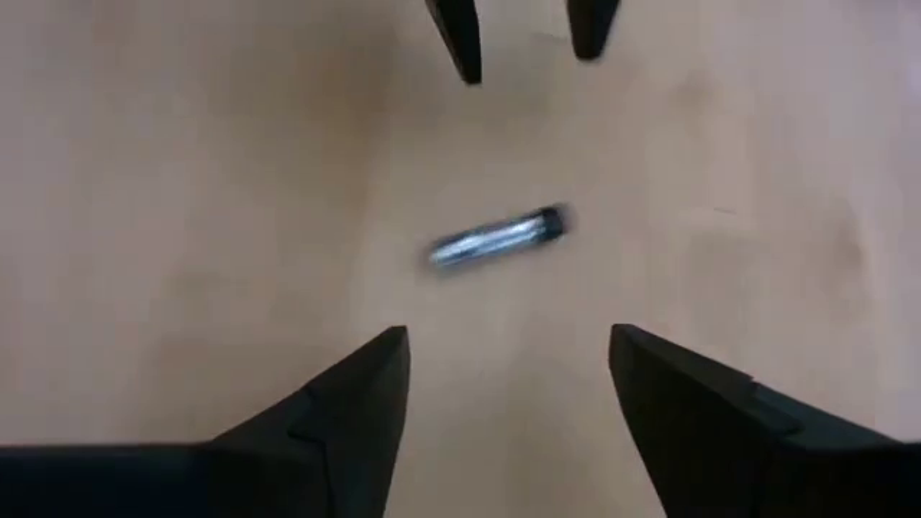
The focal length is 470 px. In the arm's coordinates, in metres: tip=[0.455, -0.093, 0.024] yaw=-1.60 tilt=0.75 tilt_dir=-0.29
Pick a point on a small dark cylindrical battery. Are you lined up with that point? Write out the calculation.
Small dark cylindrical battery: at (533, 229)
Going straight down, the gripper lands at: (477, 357)
Error right in the picture ≈ 0.017 m
Error up in the picture ≈ 0.040 m
Picture right, in the arm's axes = (cos(yaw), sin(yaw)) = (cos(-1.60), sin(-1.60)) = (-0.029, -1.000)
Picture up, in the arm's axes = (-sin(yaw), cos(yaw)) = (1.000, -0.029)
Move = error right × picture right + error up × picture up = 0.017 × (-0.029, -1.000) + 0.040 × (1.000, -0.029) = (0.040, -0.018) m
Goal = tip + move = (0.455, -0.093) + (0.040, -0.018) = (0.495, -0.111) m
Distance to move = √(0.040² + (-0.018)²) = 0.044 m
Lined up (within 0.02 m)? 0.044 ≥ 0.02, so no
